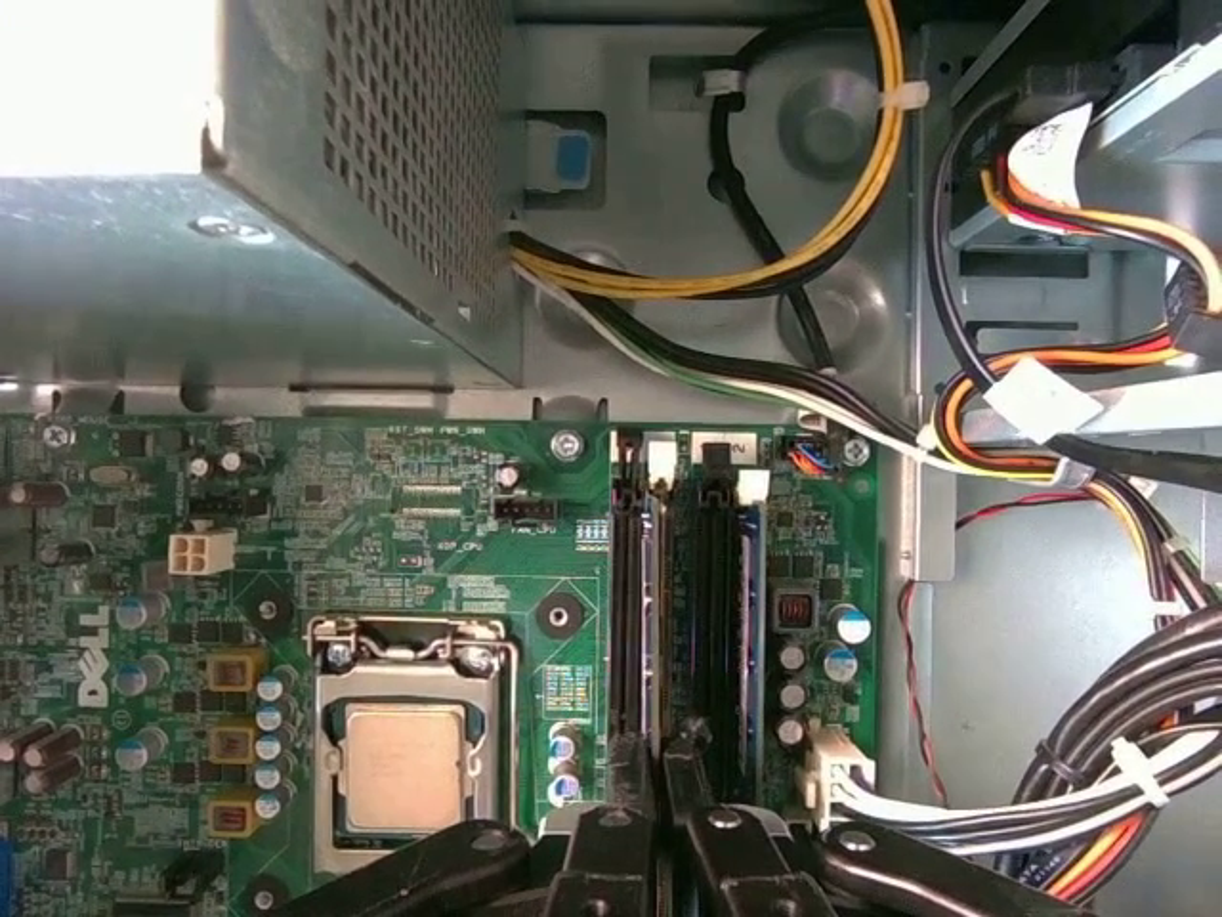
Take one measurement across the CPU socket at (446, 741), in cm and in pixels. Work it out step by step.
Actual size ≈ 5.0 cm
Endpoints: (316, 745), (517, 739)
Size in the image = √((517 - 316)² + (745 - 739)²) = 201 px
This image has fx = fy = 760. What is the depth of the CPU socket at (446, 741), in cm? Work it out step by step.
Distance from the camera = focal length × actual size / size in the image = 760 × 5.0 / 201 = 18.9 cm
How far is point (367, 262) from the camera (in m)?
0.083
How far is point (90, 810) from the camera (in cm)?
19.4
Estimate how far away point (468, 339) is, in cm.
13.8
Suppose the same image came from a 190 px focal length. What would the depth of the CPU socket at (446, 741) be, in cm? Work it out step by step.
Distance from the camera = focal length × actual size / size in the image = 190 × 5.0 / 201 = 4.7 cm
